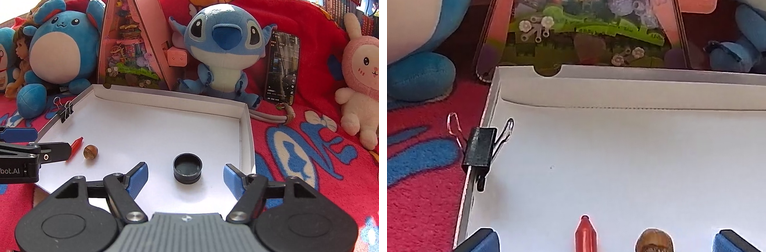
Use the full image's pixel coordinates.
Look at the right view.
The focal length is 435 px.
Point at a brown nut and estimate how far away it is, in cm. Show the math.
Pixel: (655, 247)
Edges: (635, 250), (673, 250)
Span in pixels = 673 − 635 = 38 px
True span ≈ 1.9 cm
Distance from the camera = focal length × true span ÷ span in pixels = 435 × 1.9 ÷ 38 = 21.8 cm
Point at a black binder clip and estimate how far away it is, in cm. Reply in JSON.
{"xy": [482, 145], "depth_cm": 23.1}
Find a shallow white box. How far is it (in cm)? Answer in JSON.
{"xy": [670, 97], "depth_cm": 32.9}
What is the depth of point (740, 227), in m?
0.246
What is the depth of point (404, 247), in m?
0.210
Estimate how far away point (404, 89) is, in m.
0.310
